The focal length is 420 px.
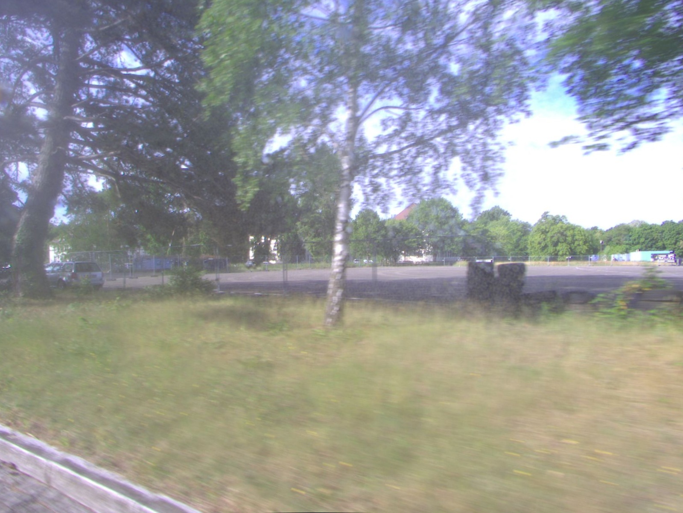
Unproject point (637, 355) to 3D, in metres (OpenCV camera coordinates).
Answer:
(3.48, 1.12, 5.16)

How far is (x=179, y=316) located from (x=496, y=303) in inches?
247

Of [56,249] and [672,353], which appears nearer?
[672,353]

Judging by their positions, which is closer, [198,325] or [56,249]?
[198,325]

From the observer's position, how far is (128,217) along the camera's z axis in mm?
19486

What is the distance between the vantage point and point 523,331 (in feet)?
23.2

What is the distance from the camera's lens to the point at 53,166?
498 inches

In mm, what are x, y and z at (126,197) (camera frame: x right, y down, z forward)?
(-8206, -2174, 15581)

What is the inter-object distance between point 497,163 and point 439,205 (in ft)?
4.74

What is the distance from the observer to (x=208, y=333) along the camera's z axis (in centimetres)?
719

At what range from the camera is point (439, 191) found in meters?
8.40

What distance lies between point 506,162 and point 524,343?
289cm

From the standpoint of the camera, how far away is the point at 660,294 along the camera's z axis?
7.41 m

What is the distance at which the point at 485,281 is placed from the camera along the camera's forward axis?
9.96 metres

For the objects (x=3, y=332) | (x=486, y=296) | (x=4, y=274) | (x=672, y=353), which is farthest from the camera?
(x=4, y=274)

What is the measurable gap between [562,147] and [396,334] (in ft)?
10.4

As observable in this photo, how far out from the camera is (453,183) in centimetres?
822

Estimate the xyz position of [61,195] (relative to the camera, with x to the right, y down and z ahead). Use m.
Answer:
(-10.45, -2.21, 15.08)

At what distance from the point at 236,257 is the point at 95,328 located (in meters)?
7.58

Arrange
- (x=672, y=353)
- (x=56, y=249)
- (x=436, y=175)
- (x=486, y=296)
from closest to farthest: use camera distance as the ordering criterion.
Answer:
(x=672, y=353), (x=436, y=175), (x=486, y=296), (x=56, y=249)

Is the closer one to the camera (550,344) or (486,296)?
(550,344)

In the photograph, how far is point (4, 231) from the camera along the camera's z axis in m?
17.1

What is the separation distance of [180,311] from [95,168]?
9027 millimetres
